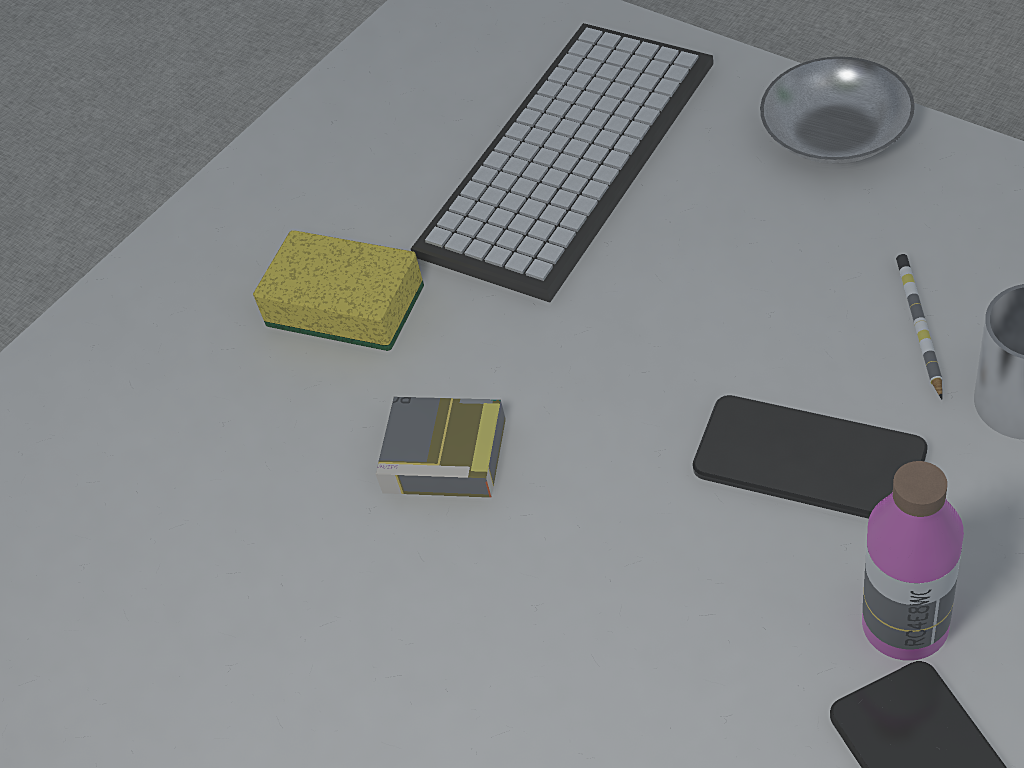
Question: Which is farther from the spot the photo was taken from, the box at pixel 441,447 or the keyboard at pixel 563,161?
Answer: the keyboard

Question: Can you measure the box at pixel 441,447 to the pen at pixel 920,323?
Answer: 0.37 m

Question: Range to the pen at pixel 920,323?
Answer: 1.16 m

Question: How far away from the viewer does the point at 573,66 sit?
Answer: 1.38 m

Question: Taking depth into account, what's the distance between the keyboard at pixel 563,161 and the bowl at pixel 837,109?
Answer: 0.24 m

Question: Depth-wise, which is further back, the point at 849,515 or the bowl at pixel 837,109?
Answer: the bowl at pixel 837,109

